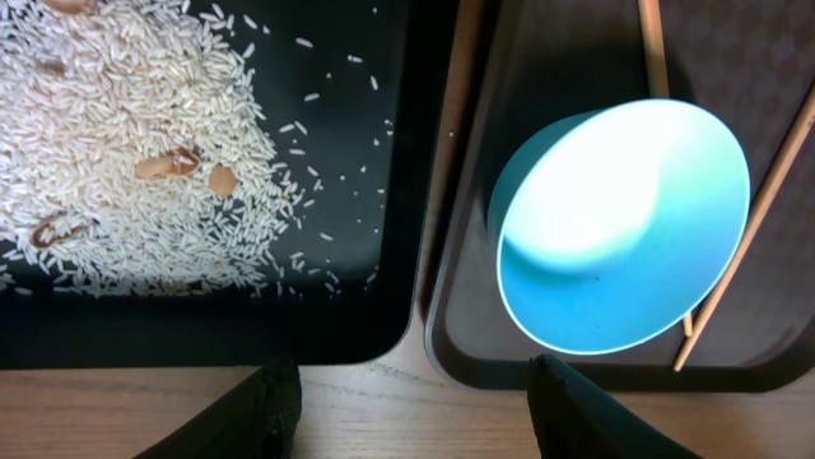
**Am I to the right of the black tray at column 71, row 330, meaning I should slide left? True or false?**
true

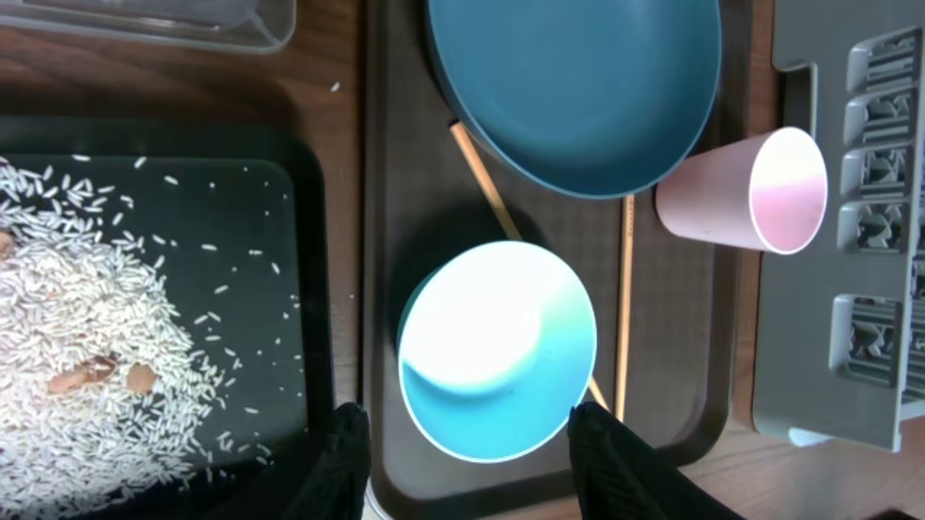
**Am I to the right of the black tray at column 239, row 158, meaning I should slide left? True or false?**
true

